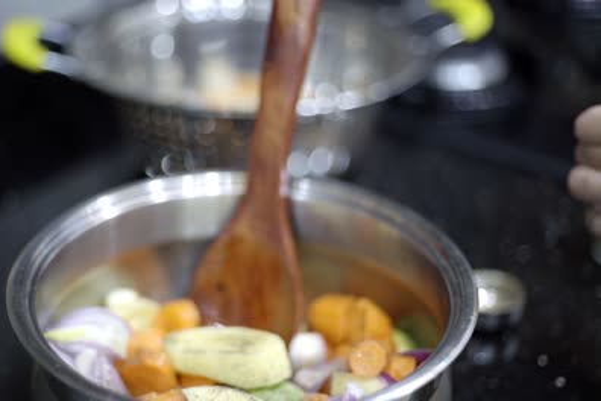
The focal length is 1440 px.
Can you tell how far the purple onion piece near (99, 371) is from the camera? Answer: 66.0 centimetres
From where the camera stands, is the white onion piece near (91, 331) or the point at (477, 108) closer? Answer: The white onion piece near (91, 331)
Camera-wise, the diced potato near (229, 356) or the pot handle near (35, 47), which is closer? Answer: The diced potato
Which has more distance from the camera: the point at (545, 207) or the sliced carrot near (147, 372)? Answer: The point at (545, 207)
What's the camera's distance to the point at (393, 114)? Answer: 99.8 centimetres
